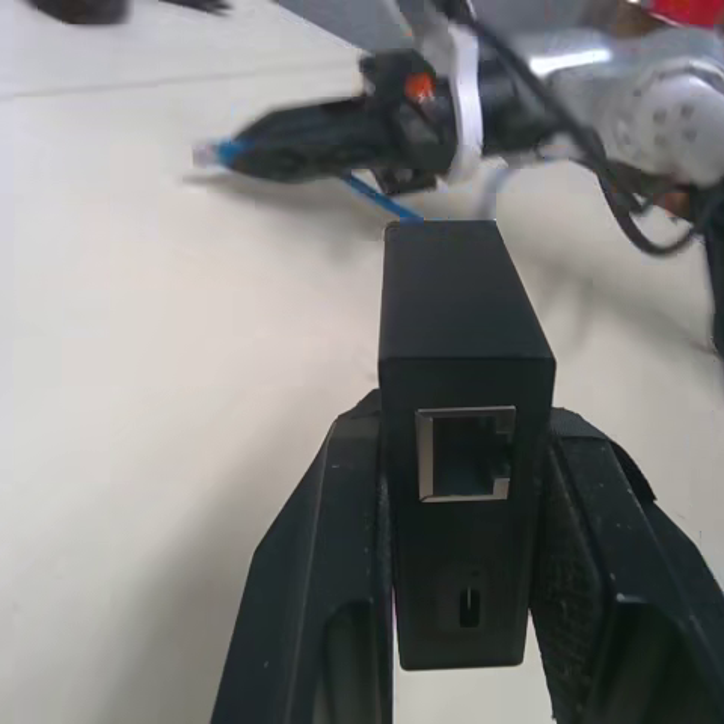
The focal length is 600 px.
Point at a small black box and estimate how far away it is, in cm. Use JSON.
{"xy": [465, 353], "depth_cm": 6.9}
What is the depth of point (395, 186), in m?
0.31
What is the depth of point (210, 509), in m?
0.18
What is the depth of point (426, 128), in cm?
27.2
